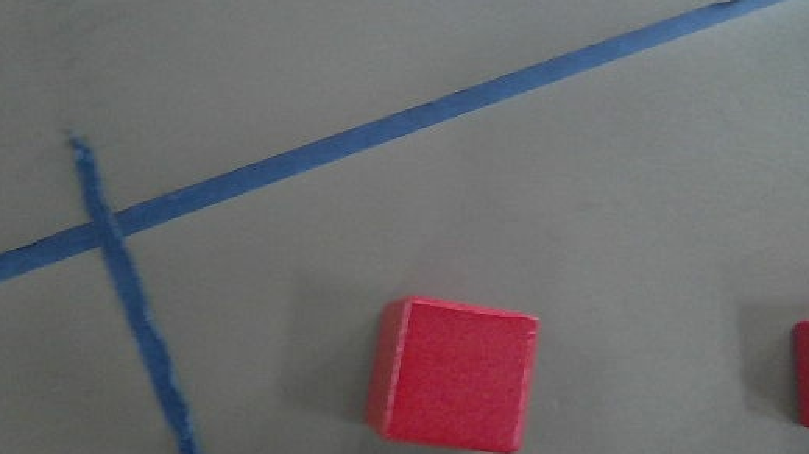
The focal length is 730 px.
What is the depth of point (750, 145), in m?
0.350
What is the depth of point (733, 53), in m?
0.353
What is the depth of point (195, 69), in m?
0.291
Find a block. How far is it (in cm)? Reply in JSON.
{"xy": [451, 376], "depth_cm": 25.3}
